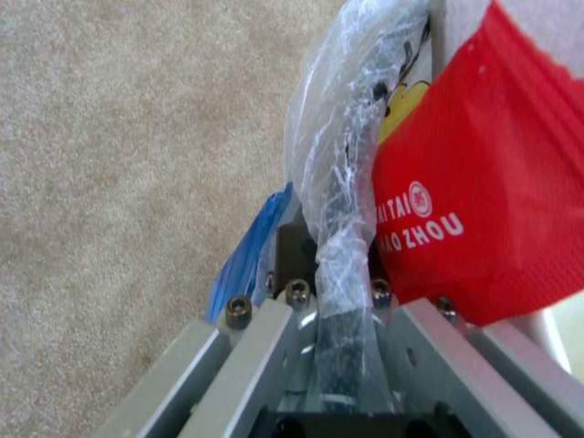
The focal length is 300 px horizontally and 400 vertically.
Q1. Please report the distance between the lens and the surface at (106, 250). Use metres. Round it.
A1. 0.38 metres.

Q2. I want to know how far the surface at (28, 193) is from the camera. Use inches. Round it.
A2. 14 inches.

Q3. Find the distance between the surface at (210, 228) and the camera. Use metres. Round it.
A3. 0.45 metres.

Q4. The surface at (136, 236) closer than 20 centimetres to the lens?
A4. No.

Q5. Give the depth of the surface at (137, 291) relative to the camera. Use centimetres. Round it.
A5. 38 centimetres.

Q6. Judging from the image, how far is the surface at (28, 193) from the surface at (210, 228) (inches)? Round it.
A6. 9 inches.

